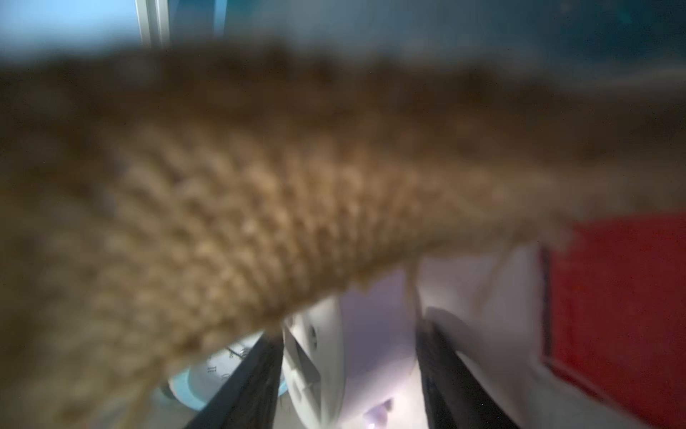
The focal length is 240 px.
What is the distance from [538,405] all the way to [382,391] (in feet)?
0.171

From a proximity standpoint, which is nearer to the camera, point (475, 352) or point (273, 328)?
point (273, 328)

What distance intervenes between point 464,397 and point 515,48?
0.305 ft

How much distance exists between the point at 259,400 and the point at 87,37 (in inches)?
19.57

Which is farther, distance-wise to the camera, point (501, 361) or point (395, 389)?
point (395, 389)

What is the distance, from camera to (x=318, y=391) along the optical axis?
9.9 centimetres

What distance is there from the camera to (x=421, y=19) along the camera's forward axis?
0.096m

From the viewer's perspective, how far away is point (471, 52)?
3.22 inches

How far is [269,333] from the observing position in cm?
7.2

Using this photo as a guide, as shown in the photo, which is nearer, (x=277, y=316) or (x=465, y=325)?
(x=277, y=316)

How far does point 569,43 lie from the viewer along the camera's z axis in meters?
0.062

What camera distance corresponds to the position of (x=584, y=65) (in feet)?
0.198

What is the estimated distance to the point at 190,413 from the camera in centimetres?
16.7

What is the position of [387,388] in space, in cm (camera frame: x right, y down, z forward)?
(1.9, 7.0, 9.9)

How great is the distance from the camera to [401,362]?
98mm

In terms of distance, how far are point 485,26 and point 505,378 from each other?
0.109 m

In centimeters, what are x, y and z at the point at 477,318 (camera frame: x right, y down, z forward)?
(4.9, 3.7, 8.6)
